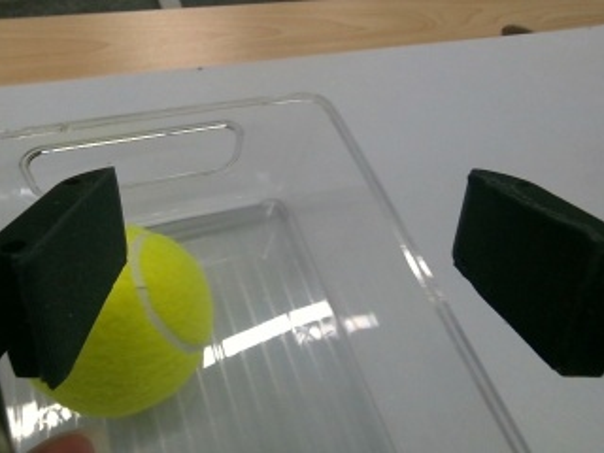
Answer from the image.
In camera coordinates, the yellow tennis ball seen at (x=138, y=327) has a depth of 4.9 inches.
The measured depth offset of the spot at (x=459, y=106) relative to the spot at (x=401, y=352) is 4.6 inches.
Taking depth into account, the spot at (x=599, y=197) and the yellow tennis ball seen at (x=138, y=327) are 12.4 inches apart.
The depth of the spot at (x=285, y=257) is 8.4 inches.
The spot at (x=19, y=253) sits 2.4 inches from the camera.
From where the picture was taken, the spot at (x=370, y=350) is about 7.8 inches away.
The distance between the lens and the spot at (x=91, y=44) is 11.7 inches.
